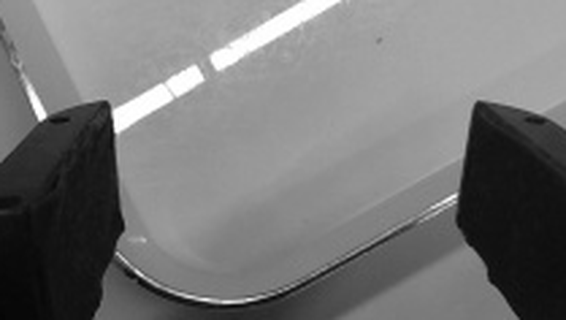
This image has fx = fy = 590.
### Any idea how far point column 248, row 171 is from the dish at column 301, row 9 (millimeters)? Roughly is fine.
~45 mm

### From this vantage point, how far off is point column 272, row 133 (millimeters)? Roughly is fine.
~140 mm

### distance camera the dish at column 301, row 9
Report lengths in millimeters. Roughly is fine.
~150 mm

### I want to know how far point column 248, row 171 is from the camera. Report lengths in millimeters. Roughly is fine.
~137 mm

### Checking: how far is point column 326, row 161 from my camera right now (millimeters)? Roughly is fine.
~140 mm

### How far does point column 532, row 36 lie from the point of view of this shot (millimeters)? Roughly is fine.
~154 mm

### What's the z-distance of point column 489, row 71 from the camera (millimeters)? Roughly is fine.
~150 mm

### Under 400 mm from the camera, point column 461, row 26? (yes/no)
yes

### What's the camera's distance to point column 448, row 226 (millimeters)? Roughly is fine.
~139 mm

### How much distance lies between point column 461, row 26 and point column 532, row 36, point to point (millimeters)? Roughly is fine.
~18 mm

